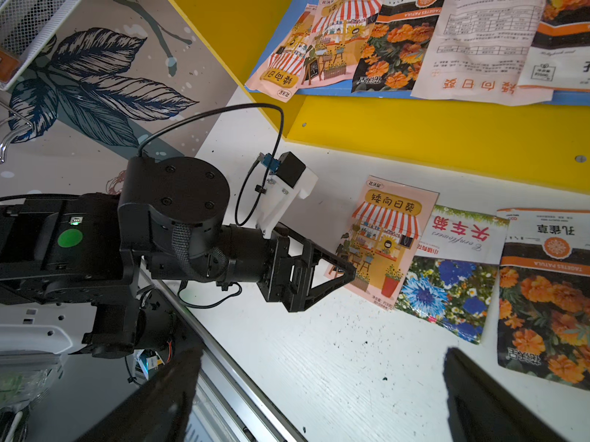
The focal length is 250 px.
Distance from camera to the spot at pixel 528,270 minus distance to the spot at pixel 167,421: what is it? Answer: 17.2cm
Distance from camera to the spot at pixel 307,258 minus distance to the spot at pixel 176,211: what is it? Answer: 6.3cm
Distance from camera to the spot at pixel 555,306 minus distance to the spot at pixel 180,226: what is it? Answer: 5.9cm
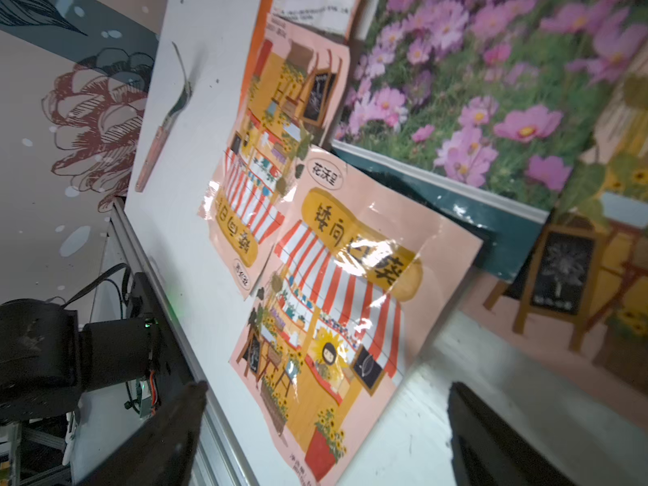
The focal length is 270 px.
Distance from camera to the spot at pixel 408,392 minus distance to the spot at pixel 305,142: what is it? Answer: -4.7cm
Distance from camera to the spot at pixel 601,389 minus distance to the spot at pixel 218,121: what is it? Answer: -17.5cm
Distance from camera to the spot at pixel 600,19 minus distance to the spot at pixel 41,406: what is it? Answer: -13.7cm
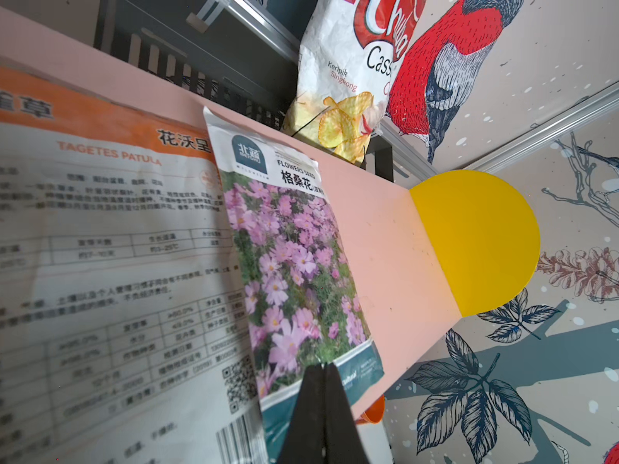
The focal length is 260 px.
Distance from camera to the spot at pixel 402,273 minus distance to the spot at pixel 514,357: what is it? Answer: -35.1cm
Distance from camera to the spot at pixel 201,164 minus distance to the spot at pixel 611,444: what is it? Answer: -37.6cm
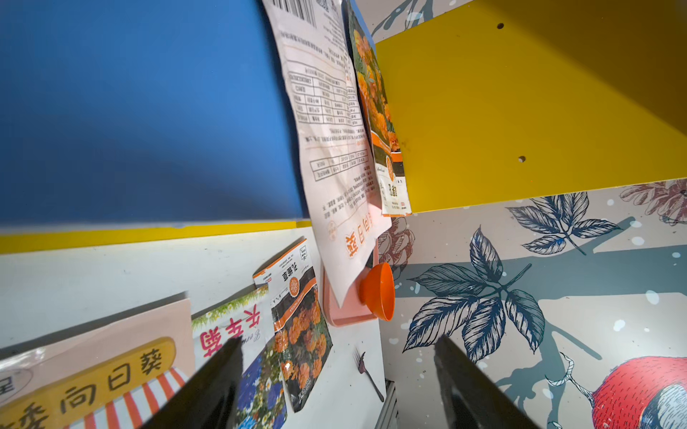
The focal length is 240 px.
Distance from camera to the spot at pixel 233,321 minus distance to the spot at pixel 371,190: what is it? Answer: 5.0cm
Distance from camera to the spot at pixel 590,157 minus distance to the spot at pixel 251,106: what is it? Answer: 12.9cm
